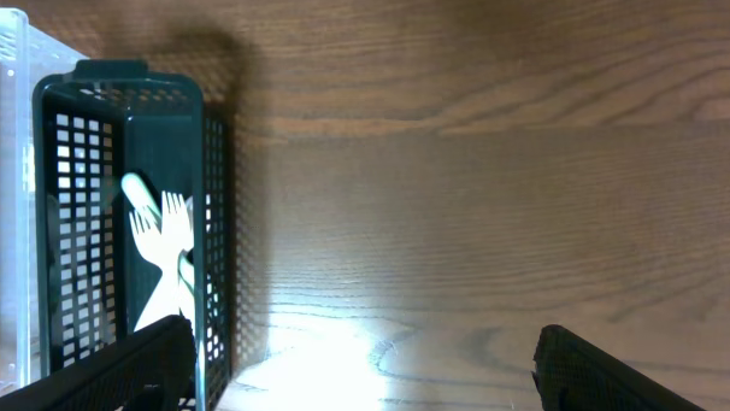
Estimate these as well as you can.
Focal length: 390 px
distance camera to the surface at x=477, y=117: 13.9 inches
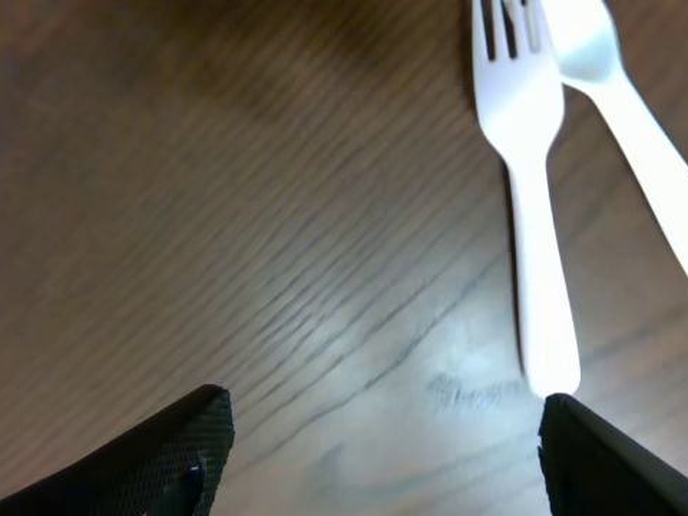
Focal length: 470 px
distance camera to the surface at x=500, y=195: 6.5 inches
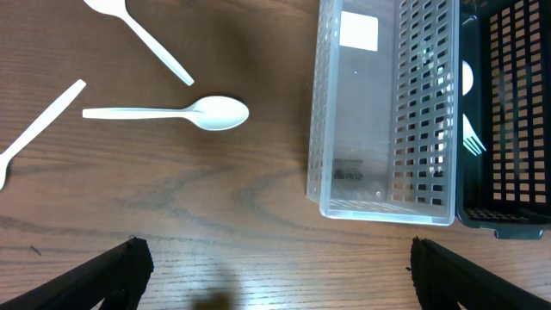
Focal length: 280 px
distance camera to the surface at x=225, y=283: 11.6 inches
